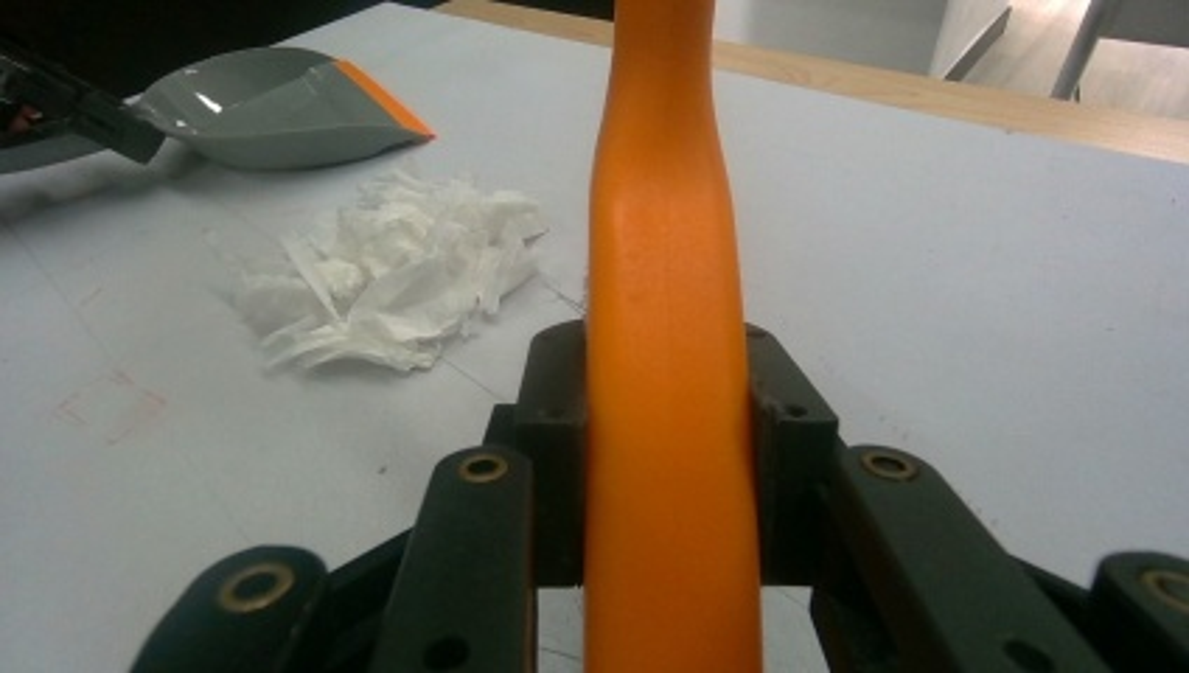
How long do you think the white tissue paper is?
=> roughly 134 millimetres
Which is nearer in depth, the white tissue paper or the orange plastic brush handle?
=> the orange plastic brush handle
